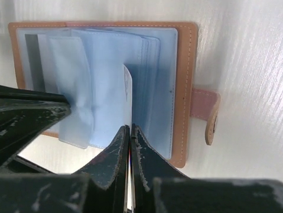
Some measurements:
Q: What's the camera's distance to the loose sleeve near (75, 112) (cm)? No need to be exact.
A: Its depth is about 19 cm.
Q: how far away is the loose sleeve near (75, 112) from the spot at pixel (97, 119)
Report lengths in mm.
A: It's about 20 mm.
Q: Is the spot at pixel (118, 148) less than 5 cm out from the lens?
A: no
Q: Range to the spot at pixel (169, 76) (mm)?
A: About 154 mm from the camera.
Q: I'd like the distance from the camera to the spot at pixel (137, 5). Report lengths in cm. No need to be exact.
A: 15 cm or so.
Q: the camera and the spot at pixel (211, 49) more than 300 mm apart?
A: no
